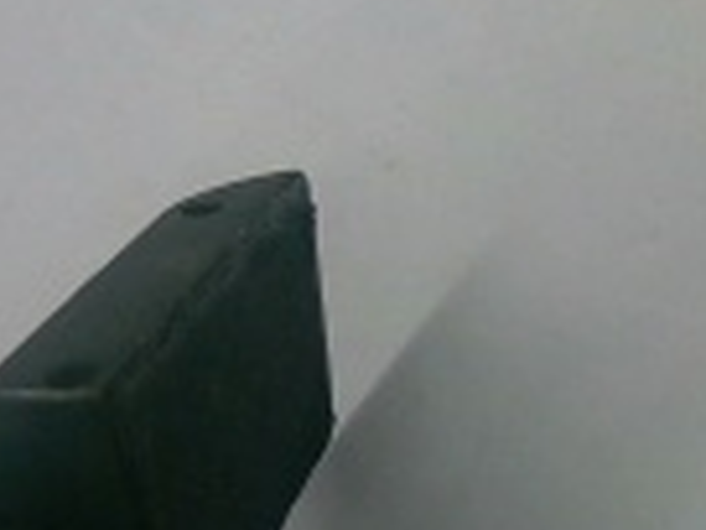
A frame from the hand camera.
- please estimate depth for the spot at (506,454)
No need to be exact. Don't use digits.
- Eleven centimetres
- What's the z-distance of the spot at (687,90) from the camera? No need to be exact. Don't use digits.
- Twelve centimetres
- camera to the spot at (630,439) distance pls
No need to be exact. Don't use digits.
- Ten centimetres
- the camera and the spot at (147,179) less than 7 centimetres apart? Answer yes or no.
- No
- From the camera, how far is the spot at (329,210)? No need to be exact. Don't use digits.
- Twelve centimetres
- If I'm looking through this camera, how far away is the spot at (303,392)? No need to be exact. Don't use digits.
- Ten centimetres
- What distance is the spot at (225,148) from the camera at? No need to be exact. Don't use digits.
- Thirteen centimetres
